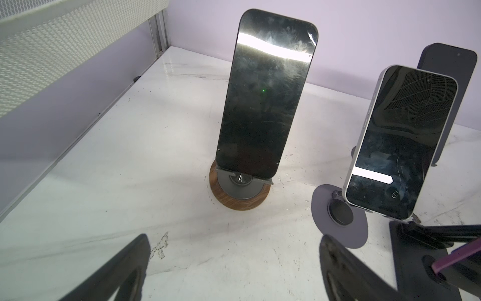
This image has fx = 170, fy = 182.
A person stands in front of the camera, facing it. Which of their hands, right or left, is nearer to the black phone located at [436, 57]?

Left

If the gripper moved sideways into the black phone, which side of the gripper, left or right, would lead into the contact, as the camera sees it?

Right

